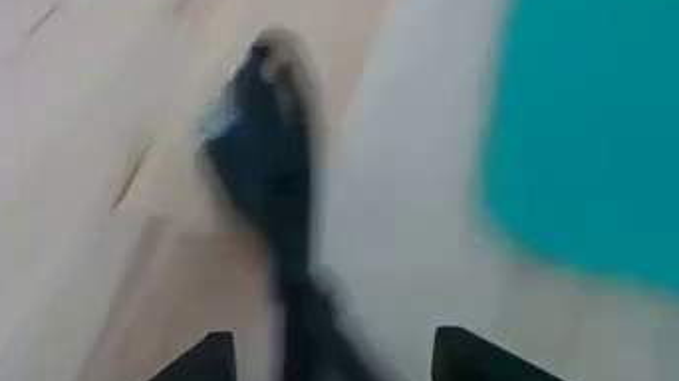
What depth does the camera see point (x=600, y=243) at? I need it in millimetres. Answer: Around 133mm
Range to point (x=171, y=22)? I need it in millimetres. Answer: Around 170mm
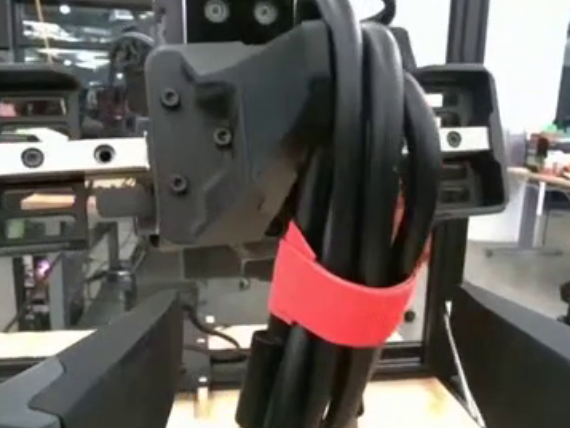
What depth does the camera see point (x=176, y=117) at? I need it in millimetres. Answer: Around 145mm
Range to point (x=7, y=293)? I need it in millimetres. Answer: Around 2929mm
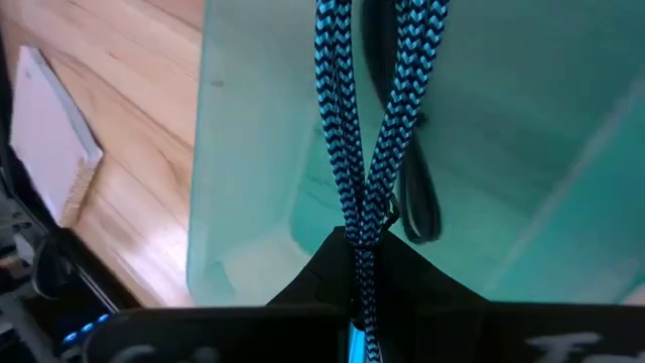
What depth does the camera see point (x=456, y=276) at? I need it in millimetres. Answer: Around 150mm
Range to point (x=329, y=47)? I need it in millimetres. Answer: Around 74mm
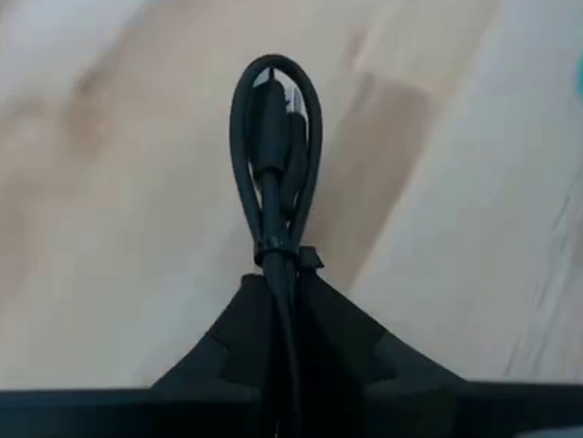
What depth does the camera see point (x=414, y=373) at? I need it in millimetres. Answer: Around 64mm
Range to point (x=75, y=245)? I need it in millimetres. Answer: Around 145mm
